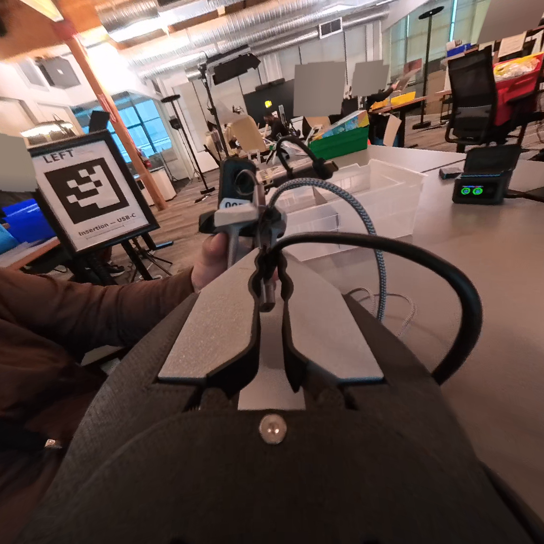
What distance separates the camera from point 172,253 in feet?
9.215

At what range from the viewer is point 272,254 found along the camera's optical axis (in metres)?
0.132

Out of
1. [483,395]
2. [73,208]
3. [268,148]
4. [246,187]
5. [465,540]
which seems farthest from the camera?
[268,148]

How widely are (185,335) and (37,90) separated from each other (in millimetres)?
6836

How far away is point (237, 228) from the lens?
7.47 inches

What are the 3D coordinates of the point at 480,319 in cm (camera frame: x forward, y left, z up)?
(7.7, -7.0, -1.6)

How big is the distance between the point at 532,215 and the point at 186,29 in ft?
22.489

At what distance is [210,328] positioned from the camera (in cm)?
7.9

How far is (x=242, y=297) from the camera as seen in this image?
3.66 inches

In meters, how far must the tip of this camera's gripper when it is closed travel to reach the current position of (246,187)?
0.173

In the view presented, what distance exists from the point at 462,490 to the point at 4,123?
606.7 cm

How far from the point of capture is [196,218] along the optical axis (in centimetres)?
388.5

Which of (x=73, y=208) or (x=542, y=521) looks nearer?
(x=542, y=521)

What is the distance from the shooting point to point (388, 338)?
0.250 ft

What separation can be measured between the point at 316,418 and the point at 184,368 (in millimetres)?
38

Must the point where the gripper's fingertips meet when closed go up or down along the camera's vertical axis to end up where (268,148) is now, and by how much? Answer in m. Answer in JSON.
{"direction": "up", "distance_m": 0.876}

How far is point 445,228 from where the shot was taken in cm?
40.3

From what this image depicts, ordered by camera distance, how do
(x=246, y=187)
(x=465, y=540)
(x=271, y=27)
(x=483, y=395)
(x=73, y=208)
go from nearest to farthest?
(x=465, y=540), (x=483, y=395), (x=246, y=187), (x=73, y=208), (x=271, y=27)

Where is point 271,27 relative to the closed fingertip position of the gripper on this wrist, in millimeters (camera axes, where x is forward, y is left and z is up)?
(4685, 8, 5177)

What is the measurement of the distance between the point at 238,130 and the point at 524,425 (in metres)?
1.957

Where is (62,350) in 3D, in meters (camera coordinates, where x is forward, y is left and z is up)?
(0.335, 0.308, -0.116)

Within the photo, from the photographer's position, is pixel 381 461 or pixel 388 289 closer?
pixel 381 461

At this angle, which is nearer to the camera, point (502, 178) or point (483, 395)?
point (483, 395)

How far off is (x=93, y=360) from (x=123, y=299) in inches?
6.96

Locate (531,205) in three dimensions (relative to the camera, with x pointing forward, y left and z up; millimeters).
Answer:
(394, -448, 115)

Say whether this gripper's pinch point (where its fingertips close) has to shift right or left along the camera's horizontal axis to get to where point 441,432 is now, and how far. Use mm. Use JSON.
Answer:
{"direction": "right", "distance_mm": 40}

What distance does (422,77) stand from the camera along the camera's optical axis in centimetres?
468.8
